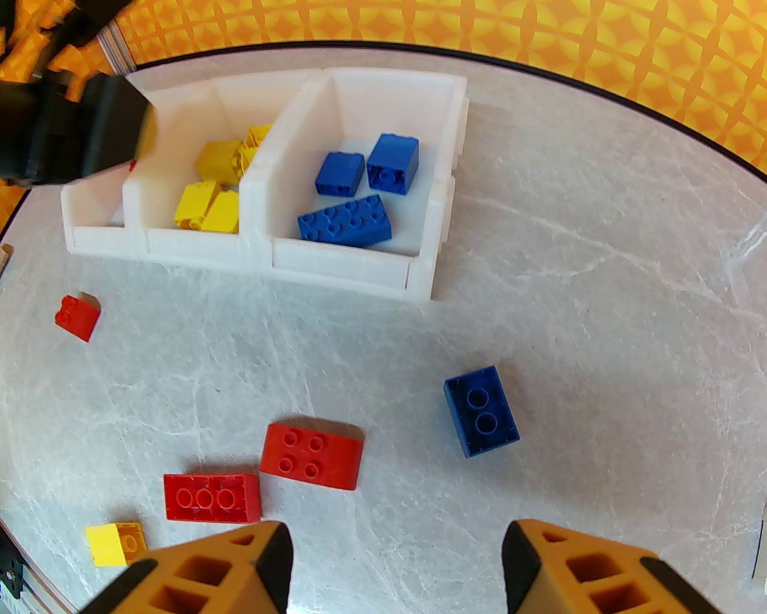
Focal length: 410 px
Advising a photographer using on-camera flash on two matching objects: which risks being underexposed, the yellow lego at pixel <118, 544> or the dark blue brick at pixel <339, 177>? the dark blue brick
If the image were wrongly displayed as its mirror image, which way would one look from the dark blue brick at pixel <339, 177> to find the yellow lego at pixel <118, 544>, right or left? right
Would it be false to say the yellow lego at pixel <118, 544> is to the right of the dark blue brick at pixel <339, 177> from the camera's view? yes
